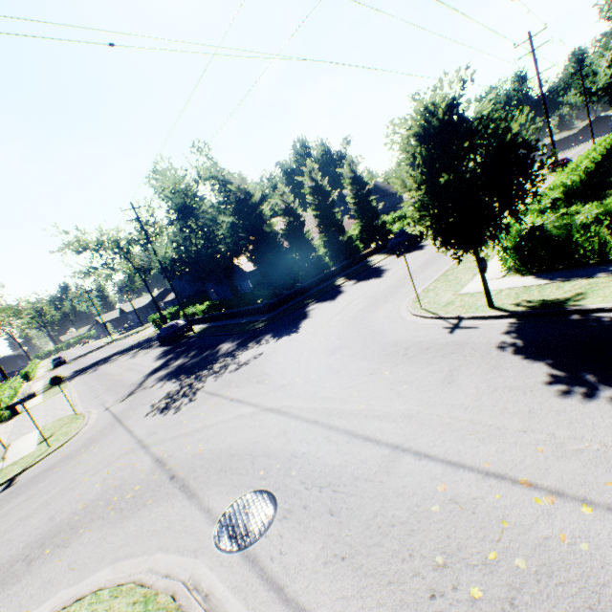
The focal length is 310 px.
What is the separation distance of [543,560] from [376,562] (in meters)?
1.77

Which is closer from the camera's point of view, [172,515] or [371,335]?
[172,515]

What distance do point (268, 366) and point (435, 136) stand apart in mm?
9304

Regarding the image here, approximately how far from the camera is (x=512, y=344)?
710cm

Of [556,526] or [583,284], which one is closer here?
[556,526]

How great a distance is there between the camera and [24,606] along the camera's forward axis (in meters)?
5.20

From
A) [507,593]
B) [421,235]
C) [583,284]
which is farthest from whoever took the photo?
[421,235]

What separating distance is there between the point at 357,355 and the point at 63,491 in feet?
30.5

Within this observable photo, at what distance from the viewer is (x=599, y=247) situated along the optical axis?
8984 mm

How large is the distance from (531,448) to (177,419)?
32.5 ft

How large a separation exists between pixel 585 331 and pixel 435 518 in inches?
215

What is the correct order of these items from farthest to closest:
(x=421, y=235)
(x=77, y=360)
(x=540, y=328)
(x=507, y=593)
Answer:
(x=77, y=360) → (x=421, y=235) → (x=540, y=328) → (x=507, y=593)

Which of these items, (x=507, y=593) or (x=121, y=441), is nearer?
(x=507, y=593)

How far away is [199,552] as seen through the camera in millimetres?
4887

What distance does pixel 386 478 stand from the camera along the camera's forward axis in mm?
4879

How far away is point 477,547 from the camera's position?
11.4ft

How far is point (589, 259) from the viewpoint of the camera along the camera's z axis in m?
9.29

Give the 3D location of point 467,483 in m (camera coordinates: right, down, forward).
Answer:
(2.25, 2.48, 4.27)

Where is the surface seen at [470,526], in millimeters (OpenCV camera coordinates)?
(2008, 2683, 3725)

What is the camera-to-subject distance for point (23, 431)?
17.3 meters

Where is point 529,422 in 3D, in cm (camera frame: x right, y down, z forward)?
(354, 184, 485)

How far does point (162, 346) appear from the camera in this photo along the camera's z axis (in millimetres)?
28562

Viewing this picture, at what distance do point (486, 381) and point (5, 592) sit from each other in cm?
1005
